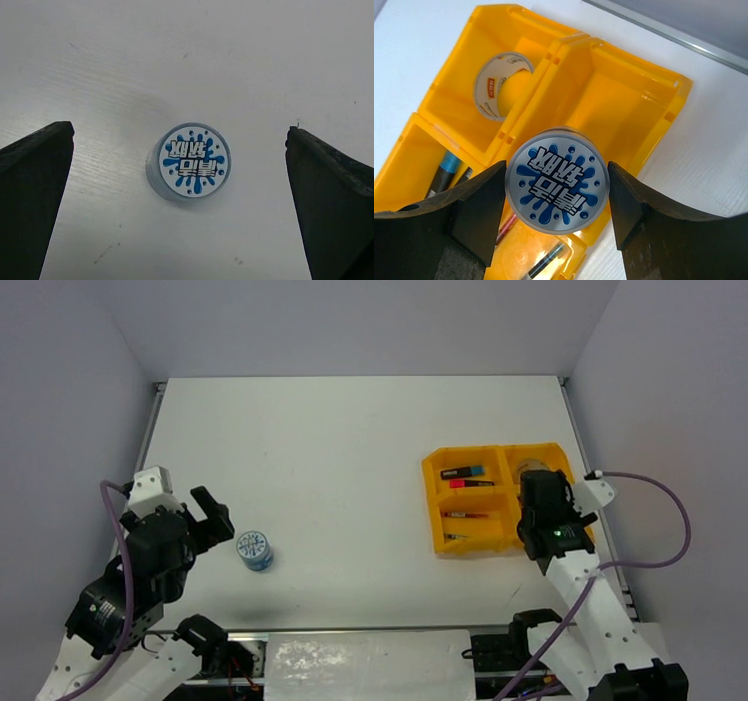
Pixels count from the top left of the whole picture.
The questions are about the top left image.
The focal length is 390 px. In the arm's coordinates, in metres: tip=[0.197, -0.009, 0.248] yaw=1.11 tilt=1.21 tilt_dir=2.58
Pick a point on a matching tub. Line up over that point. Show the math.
Matching tub: at (191, 162)
Where the gripper would land: (123, 183)
Gap right in the image ~ 0.049 m
Gap up in the image ~ 0.012 m
Image right, in the arm's axes = (cos(yaw), sin(yaw)) = (cos(1.11), sin(1.11)) = (0.445, 0.896)
Image up, in the arm's axes = (-sin(yaw), cos(yaw)) = (-0.896, 0.445)
Move = gap right * image right + gap up * image up = 0.049 * (0.445, 0.896) + 0.012 * (-0.896, 0.445) = (0.011, 0.049) m
New position = tip + move = (0.197, -0.009) + (0.011, 0.049) = (0.208, 0.040) m
Distance to move = sqrt(0.011**2 + 0.049**2) = 0.050 m
Lined up before the move (within 0.02 m)? 0.050 >= 0.02, so no
